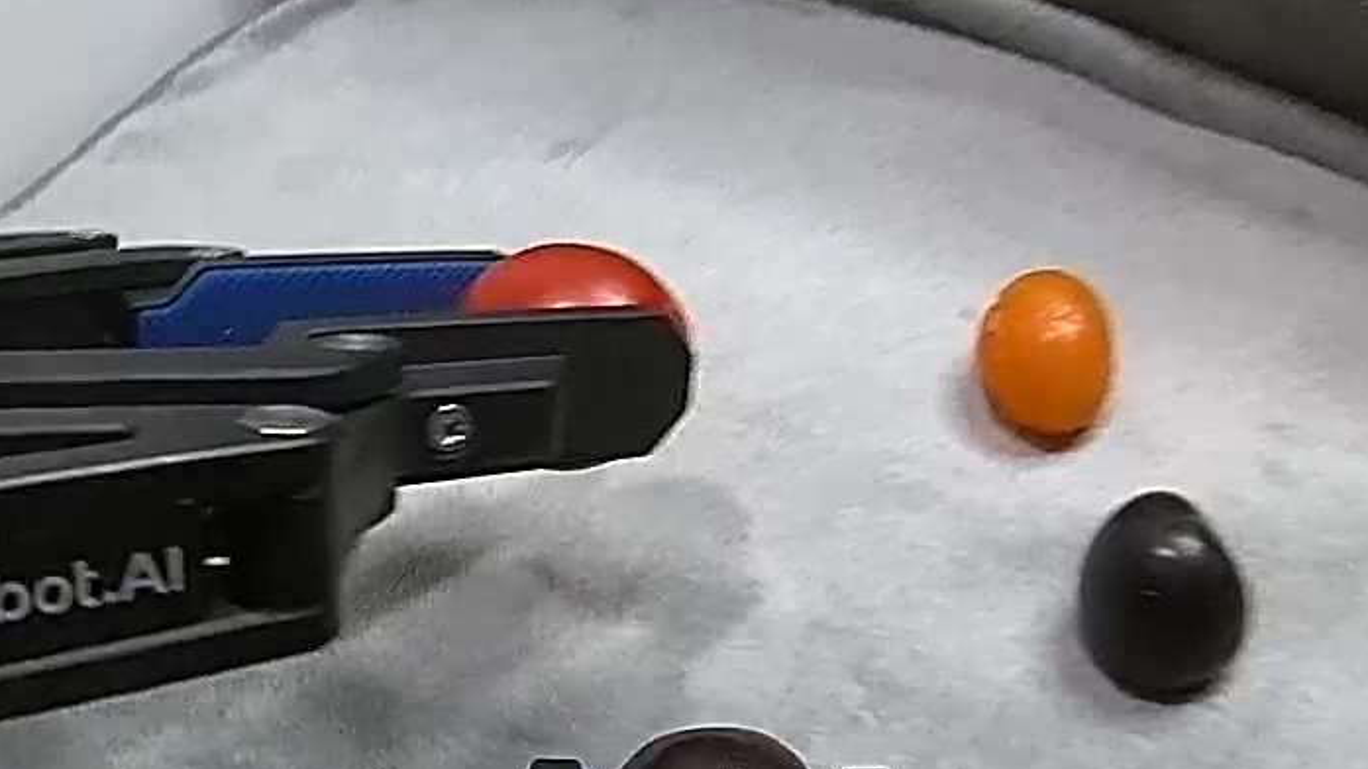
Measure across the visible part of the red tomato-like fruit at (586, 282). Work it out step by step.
True span ≈ 2.6 cm
Edge pixels: (482, 274), (668, 290)
Span in pixels = √((668 − 482)² + (290 − 274)²) = 187 px
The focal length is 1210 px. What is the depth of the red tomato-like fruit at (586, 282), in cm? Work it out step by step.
Distance = focal length × true span ÷ span in pixels = 1210 × 2.6 ÷ 187 = 16.8 cm
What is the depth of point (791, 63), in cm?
29.4
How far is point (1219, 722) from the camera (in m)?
0.157
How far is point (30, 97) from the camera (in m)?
0.344
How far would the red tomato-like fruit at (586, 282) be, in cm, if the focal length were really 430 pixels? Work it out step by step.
Distance = focal length × true span ÷ span in pixels = 430 × 2.6 ÷ 187 = 6.0 cm
